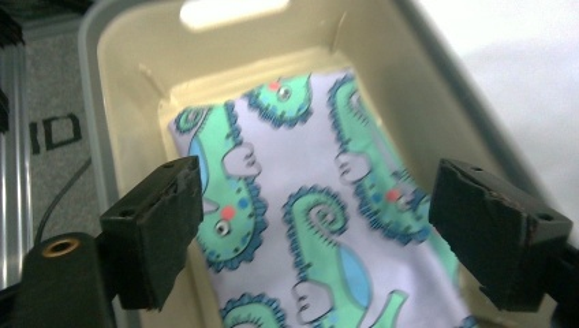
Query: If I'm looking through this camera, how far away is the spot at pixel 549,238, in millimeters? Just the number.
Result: 64
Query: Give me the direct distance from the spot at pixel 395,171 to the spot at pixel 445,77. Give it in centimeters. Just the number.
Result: 6
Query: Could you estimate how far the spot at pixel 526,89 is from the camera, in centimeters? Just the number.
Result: 26
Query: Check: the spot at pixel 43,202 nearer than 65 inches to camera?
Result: yep
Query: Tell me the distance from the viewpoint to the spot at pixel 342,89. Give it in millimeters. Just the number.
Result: 211
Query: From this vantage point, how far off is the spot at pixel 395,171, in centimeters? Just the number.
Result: 20
